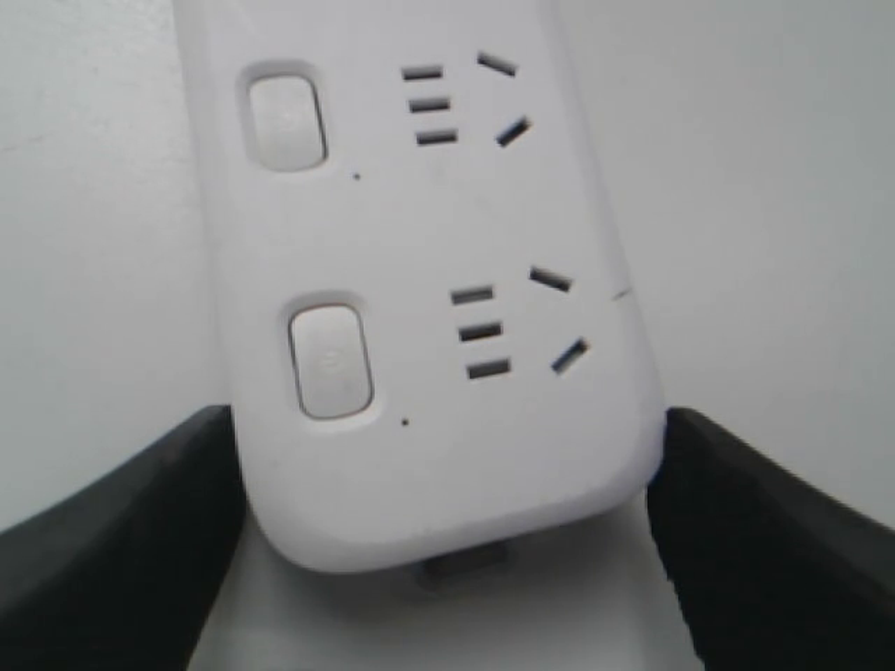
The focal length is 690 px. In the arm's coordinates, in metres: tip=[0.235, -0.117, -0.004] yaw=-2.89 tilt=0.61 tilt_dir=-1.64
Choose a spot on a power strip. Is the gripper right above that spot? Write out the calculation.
Power strip: at (448, 463)
Going straight down, the gripper lands at: (454, 488)
Gap right in the image ≈ -0.007 m
Gap up in the image ≈ 0.005 m
Image right, in the arm's axes = (cos(yaw), sin(yaw)) = (cos(-2.89), sin(-2.89)) = (-0.969, -0.249)
Image up, in the arm's axes = (-sin(yaw), cos(yaw)) = (0.249, -0.969)
Move = gap right * image right + gap up * image up = -0.007 * (-0.969, -0.249) + 0.005 * (0.249, -0.969) = (0.008, -0.003) m
Goal = tip + move = (0.235, -0.117) + (0.008, -0.003) = (0.243, -0.120) m
Length of the move = sqrt(0.008^2 + (-0.003)^2) = 0.009 m
Lined up (within 0.02 m)? 0.009 < 0.02, so yes
